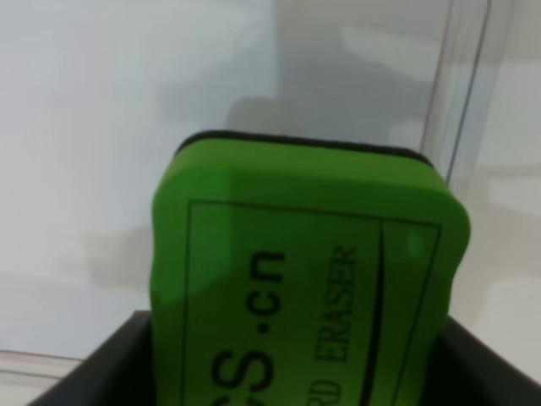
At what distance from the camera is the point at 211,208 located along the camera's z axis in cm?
9.0

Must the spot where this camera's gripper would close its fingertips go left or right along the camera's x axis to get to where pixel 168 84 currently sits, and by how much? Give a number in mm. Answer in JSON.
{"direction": "left", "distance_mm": 38}

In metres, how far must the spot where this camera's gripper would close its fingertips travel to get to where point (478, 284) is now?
0.131

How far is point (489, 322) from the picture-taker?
0.229 meters

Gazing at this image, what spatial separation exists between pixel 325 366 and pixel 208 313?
0.025 m

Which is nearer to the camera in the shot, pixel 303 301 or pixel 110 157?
pixel 303 301

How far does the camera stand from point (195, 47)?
0.172 m

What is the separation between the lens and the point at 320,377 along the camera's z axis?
0.102 metres

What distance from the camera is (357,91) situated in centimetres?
17.9

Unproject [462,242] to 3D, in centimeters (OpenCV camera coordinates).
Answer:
(3.4, 0.7, 9.2)

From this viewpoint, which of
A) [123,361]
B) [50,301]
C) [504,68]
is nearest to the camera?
[123,361]

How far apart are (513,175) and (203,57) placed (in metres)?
0.122

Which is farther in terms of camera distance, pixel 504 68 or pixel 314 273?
pixel 504 68

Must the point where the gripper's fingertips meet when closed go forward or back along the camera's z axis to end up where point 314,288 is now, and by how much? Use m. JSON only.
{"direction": "back", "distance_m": 0.025}

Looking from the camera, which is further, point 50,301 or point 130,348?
point 50,301

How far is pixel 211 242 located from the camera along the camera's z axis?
92 mm

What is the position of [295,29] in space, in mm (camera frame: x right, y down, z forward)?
(7, -57, 169)

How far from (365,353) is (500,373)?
2.4 cm

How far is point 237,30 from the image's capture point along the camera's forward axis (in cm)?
16.9

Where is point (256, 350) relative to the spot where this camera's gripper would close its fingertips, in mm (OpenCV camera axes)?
(-6, -1, -20)

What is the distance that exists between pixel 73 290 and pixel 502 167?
0.180m

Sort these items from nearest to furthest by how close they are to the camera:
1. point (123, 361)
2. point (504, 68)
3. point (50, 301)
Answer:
point (123, 361) → point (504, 68) → point (50, 301)

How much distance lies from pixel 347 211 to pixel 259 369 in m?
0.037

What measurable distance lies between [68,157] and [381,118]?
11.5cm

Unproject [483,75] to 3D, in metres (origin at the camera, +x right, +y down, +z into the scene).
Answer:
(0.072, -0.044, 0.177)

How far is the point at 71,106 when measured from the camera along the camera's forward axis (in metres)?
0.182

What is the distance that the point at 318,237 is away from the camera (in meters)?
0.092
